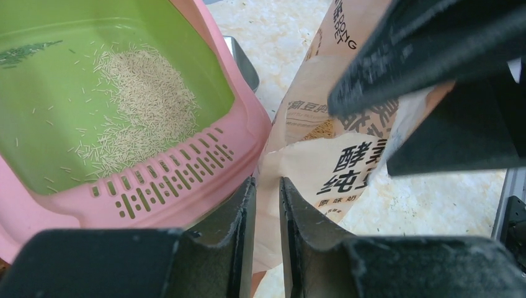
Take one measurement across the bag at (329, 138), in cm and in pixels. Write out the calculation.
Physical size: about 6.5 cm
Opposite edges: (274, 119), (379, 157)
Size in pixels = sqrt((379 - 274)^2 + (157 - 119)^2) = 112 px
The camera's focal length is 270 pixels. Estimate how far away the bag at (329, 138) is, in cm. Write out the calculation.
Depth = focal length * physical size / size in pixels = 270 * 6.5 / 112 = 15.7 cm
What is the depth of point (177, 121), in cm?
38.0
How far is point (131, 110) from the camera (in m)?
0.365
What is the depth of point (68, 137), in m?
0.322
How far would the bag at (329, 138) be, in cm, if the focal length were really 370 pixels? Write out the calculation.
Depth = focal length * physical size / size in pixels = 370 * 6.5 / 112 = 21.5 cm
